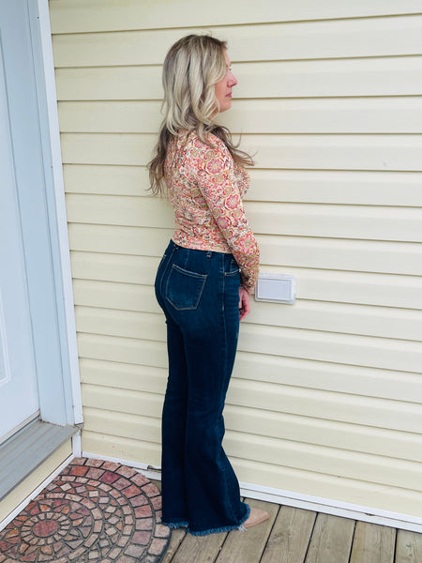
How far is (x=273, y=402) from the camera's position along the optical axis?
241cm

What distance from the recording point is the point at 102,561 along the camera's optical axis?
2.14 metres

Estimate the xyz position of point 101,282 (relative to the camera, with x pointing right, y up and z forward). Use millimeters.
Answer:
(-514, -7, 2557)

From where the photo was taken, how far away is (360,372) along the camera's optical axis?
2250mm

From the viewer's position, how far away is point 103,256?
2.52 meters

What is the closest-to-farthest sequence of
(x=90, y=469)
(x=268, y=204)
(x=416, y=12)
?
(x=416, y=12) → (x=268, y=204) → (x=90, y=469)

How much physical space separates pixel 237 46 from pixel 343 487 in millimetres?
1897

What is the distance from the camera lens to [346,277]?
218cm

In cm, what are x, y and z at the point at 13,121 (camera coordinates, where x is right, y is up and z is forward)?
(-84, 68, 231)

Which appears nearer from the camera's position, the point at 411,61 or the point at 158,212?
the point at 411,61

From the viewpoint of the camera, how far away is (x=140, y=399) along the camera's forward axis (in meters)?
2.65

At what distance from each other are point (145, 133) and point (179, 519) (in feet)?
5.43

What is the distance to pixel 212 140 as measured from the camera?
189 cm

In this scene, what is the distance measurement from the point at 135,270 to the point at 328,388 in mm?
998

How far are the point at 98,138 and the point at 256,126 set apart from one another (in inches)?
27.9

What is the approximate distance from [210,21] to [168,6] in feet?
0.61

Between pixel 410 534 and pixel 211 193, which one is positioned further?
pixel 410 534

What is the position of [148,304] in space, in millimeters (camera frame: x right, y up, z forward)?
(-288, -106, 2504)

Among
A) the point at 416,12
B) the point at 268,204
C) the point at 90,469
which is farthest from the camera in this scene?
the point at 90,469

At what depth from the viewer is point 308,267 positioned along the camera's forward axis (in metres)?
2.22

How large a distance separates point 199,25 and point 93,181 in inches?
31.4

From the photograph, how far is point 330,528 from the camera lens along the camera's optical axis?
2.33m

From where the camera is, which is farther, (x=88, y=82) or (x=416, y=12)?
(x=88, y=82)
